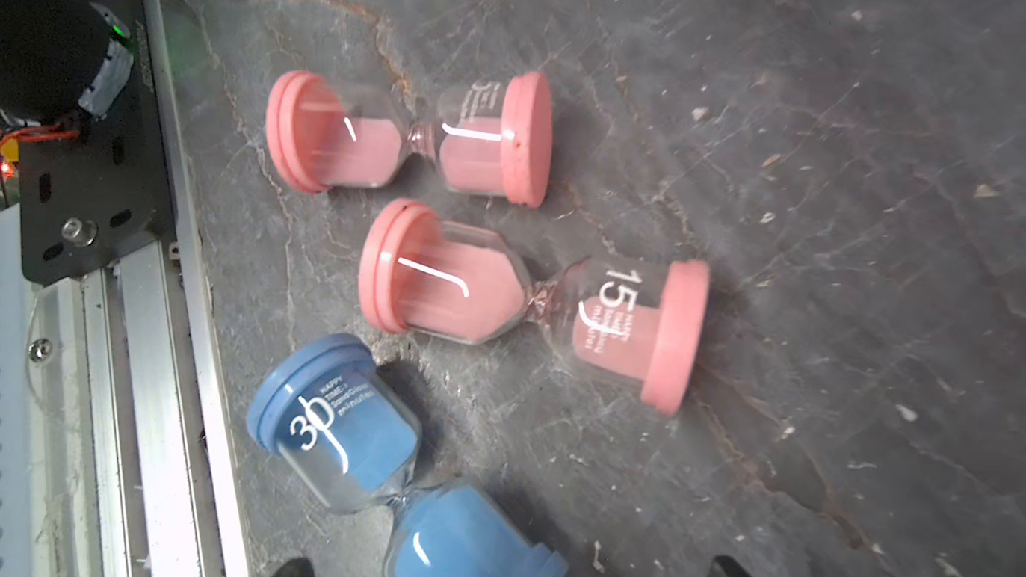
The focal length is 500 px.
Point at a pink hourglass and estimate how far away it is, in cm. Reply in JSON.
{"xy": [446, 281], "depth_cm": 15.9}
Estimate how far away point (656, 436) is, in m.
0.17
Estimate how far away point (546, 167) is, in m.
0.19
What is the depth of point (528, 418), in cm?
17.5
